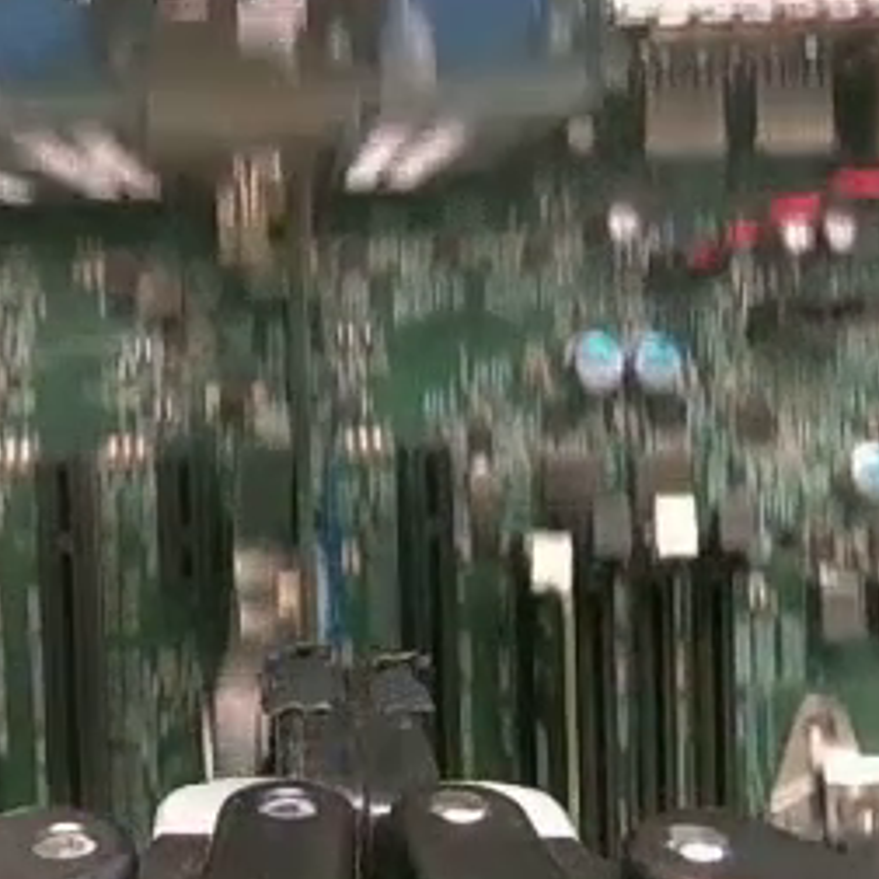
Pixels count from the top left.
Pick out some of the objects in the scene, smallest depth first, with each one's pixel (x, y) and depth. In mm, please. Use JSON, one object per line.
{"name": "black plastic part", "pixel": [713, 587], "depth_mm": 230}
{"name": "black plastic part", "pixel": [594, 615], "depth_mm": 231}
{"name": "black plastic part", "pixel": [430, 559], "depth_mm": 232}
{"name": "black plastic part", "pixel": [654, 640], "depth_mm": 233}
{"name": "black plastic part", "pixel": [193, 511], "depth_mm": 235}
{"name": "black plastic part", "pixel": [74, 727], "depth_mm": 237}
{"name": "black plastic part", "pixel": [266, 486], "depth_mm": 237}

